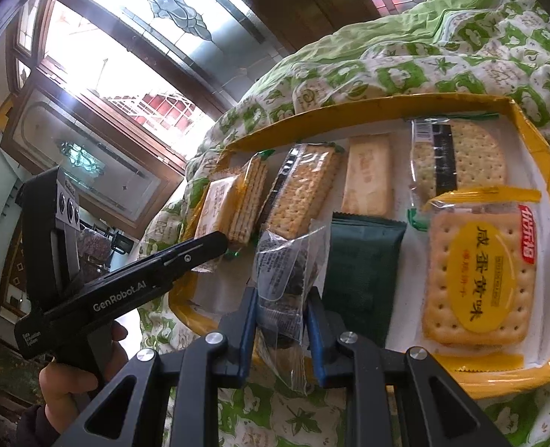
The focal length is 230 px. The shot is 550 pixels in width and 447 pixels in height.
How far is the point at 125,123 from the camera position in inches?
58.97

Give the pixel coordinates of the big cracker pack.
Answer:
[478,277]

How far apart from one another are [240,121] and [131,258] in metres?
2.186

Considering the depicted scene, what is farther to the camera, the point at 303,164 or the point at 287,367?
the point at 303,164

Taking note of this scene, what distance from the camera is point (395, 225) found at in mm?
132

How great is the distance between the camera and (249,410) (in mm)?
137

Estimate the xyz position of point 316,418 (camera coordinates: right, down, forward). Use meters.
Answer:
(0.027, 0.129, 0.109)

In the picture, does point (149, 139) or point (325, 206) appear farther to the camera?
point (149, 139)

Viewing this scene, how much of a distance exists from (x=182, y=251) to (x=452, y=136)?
205 mm

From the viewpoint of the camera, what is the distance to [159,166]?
1.737 m

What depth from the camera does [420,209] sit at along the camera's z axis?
0.123 metres

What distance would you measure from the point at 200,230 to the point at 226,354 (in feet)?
0.445

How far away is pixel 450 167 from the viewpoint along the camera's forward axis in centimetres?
11.4

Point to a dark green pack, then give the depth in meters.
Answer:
(362, 277), 0.130 meters

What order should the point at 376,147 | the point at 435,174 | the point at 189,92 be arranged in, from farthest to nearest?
the point at 189,92
the point at 376,147
the point at 435,174

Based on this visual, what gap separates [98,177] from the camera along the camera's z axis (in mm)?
1558

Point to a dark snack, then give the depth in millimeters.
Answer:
(283, 270), 94 millimeters

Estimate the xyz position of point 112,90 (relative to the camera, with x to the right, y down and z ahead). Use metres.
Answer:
(-2.867, -2.386, 2.776)

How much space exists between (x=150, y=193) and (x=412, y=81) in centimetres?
211.6

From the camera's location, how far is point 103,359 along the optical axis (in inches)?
4.08
